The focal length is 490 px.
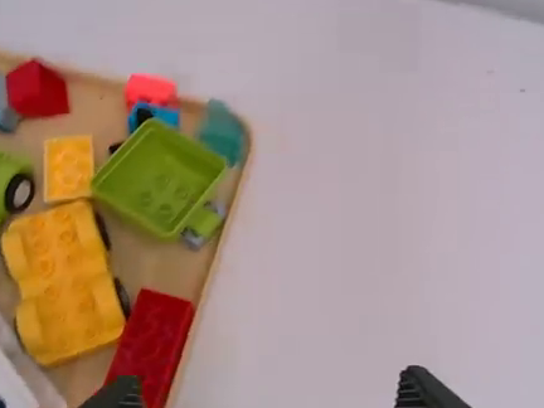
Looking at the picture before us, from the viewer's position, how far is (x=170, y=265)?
0.328 meters

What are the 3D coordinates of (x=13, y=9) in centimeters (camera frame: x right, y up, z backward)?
(-23.1, 17.4, -44.0)

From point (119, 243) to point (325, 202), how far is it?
0.490 feet

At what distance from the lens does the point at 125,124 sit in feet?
1.253

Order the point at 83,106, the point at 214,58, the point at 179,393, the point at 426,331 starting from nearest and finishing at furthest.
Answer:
the point at 179,393
the point at 426,331
the point at 83,106
the point at 214,58

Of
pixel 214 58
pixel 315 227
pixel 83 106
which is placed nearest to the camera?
pixel 315 227

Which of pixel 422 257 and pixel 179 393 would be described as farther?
pixel 422 257

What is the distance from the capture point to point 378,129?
1.317ft

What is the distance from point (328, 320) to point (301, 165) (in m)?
0.121

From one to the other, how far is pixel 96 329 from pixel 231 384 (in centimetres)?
8.7

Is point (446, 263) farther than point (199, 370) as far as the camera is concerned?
Yes

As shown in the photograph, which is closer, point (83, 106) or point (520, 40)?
point (83, 106)

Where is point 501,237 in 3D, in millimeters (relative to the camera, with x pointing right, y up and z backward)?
(168, -25, -359)

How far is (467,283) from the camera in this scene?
0.339 metres

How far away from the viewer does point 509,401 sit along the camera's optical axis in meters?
0.301

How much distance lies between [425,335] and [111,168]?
232mm

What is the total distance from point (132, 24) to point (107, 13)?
2.8 centimetres

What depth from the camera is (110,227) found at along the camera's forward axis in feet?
1.112

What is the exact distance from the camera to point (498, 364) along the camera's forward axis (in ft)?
1.024

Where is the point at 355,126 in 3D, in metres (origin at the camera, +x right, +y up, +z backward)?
(0.068, 0.062, -0.401)

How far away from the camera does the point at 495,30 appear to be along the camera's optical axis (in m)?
0.473

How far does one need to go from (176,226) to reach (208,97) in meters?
0.136

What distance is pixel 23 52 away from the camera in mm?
415
